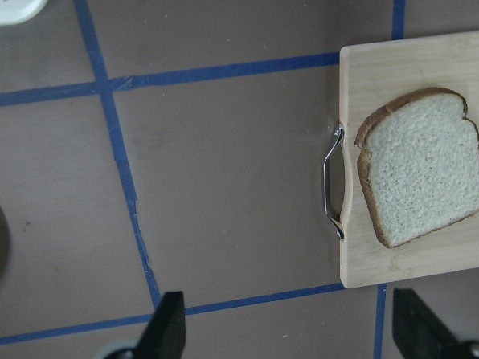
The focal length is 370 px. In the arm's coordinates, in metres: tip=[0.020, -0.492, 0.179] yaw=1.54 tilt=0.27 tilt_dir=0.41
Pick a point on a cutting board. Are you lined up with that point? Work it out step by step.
Cutting board: at (472, 63)
Going straight down, the gripper lands at: (247, 162)
Offset right in the picture ~ 0.186 m
Offset up in the picture ~ 0.079 m
Picture right, in the arm's axes = (cos(yaw), sin(yaw)) = (cos(1.54), sin(1.54)) = (0.031, 1.000)
Picture up, in the arm's axes = (-sin(yaw), cos(yaw)) = (-1.000, 0.031)
Move = offset right * picture right + offset up * picture up = 0.186 * (0.031, 1.000) + 0.079 * (-1.000, 0.031) = (-0.073, 0.188) m
Goal = tip + move = (0.020, -0.492) + (-0.073, 0.188) = (-0.053, -0.304) m
Distance to move = sqrt((-0.073)**2 + 0.188**2) = 0.202 m
Lined up (within 0.02 m)? 0.202 >= 0.02, so no
